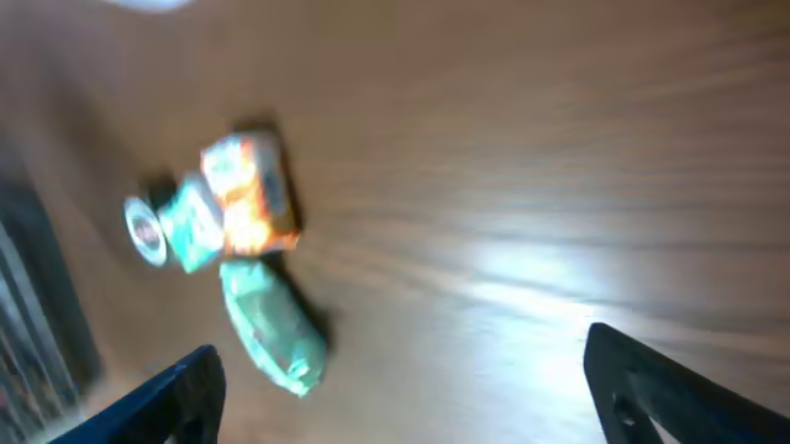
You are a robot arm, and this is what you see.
Is the target, the green packet located at x=284, y=343, left or right of where the fingers are?
[A] left
[B] right

A

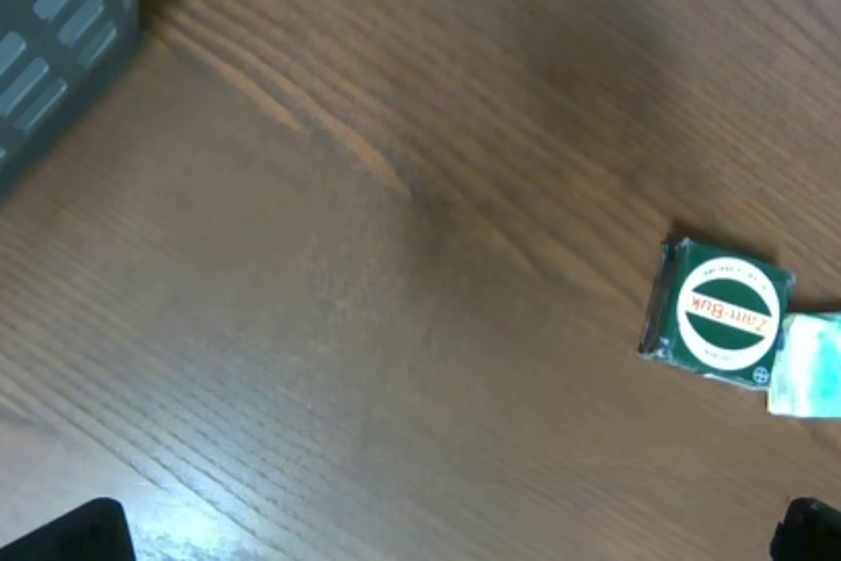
Is the target, the green packet located at x=718, y=303, left or right of where the fingers are?
[A] right
[B] left

A

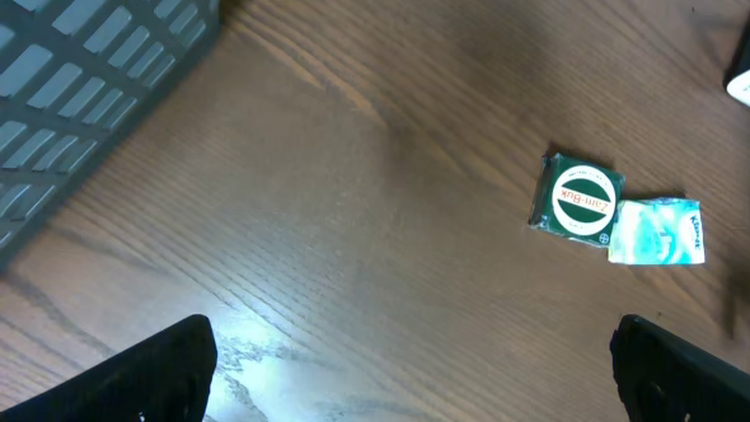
Is the target, the green packet located at x=577, y=195, left or right of where the fingers are?
[A] right
[B] left

A

